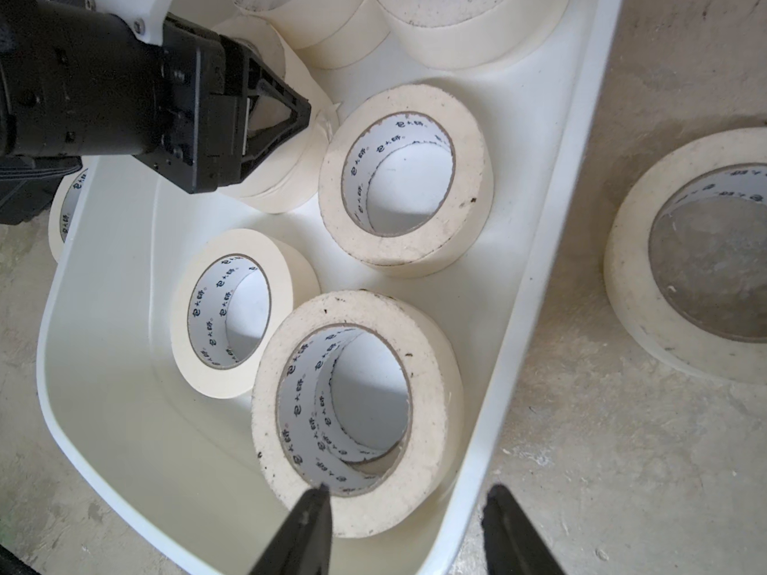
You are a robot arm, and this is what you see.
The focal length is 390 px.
I need to know which of the storage box at pixel x=108, y=300 and the art tape at pixel x=359, y=310 is closer to the gripper fingertips.
Answer:
art tape
